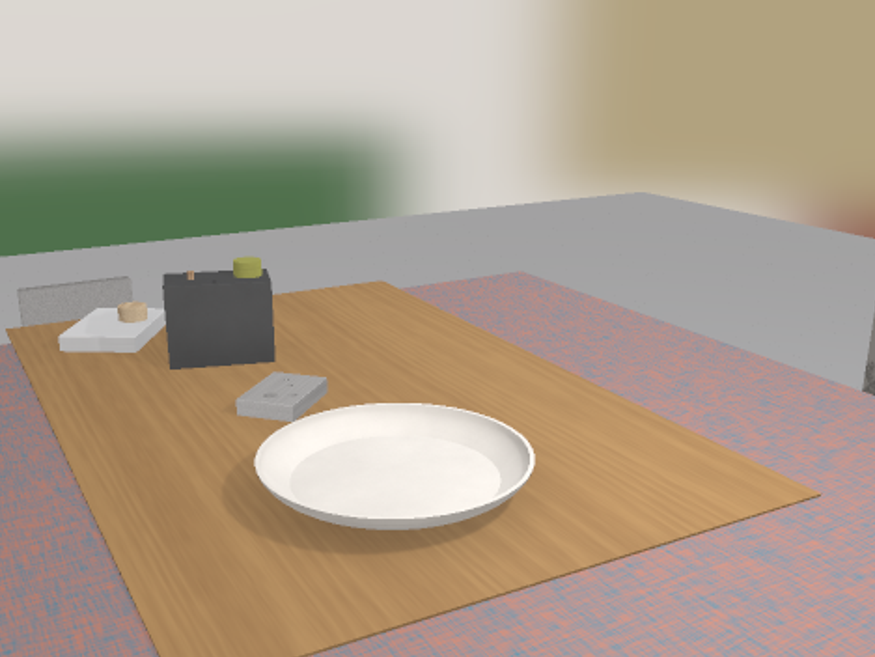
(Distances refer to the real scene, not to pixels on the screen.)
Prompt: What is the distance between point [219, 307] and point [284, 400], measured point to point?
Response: 14.8 cm

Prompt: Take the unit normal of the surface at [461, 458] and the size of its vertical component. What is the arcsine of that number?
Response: 90°

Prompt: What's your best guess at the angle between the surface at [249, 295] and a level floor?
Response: 90°

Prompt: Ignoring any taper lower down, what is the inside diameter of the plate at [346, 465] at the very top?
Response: 17.9 cm

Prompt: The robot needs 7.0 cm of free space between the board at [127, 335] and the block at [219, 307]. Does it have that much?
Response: no

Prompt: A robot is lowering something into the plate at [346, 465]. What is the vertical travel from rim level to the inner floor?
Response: 1.7 cm

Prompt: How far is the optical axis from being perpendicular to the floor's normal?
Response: 17°

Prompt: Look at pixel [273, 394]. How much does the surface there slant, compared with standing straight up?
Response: 88°

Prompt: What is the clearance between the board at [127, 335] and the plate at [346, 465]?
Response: 28.7 cm

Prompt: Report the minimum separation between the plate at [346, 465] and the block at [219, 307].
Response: 18.9 cm

